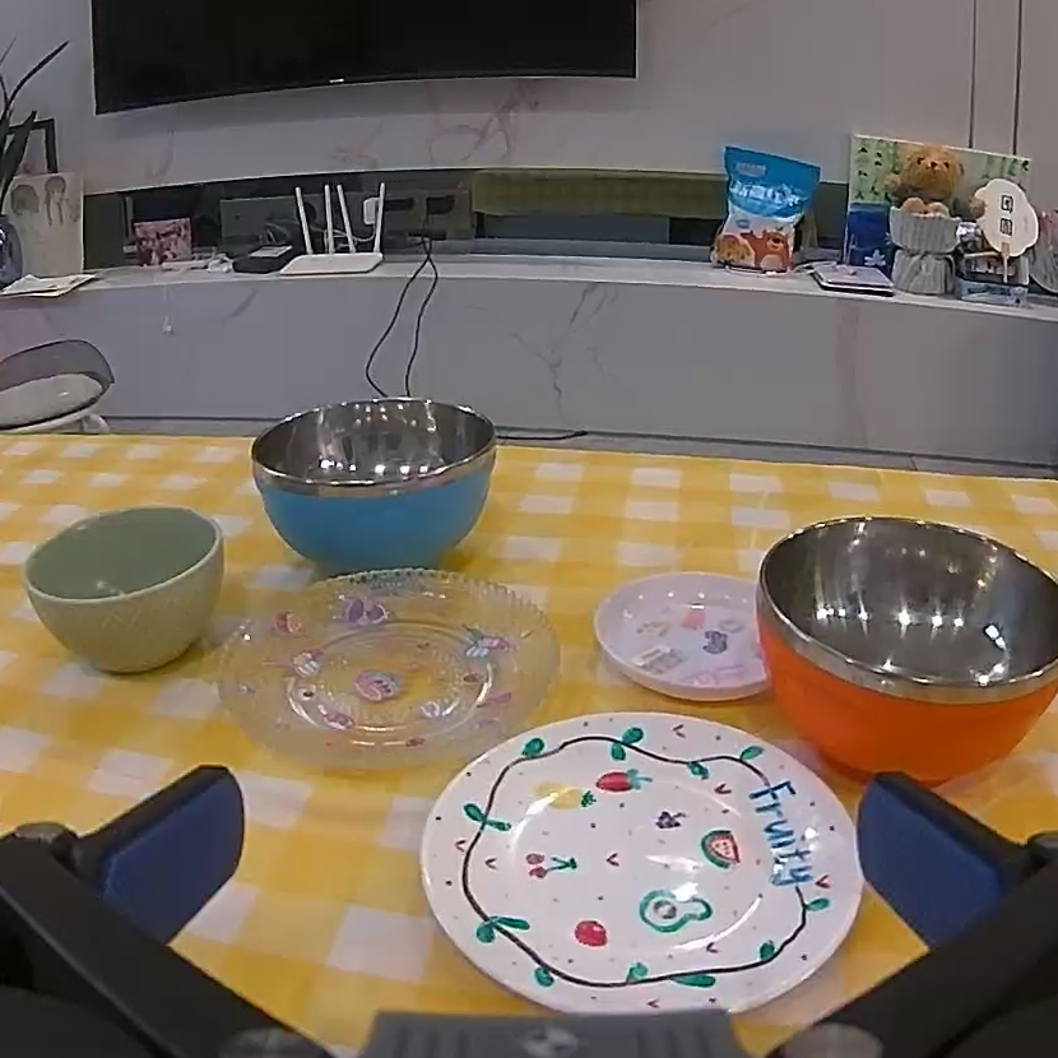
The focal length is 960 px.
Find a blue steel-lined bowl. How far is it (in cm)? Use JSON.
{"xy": [375, 501], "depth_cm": 42.5}
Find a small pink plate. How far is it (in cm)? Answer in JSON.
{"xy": [678, 635], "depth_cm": 42.8}
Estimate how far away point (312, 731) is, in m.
0.363
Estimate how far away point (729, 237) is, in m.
1.772
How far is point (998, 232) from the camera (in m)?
1.631
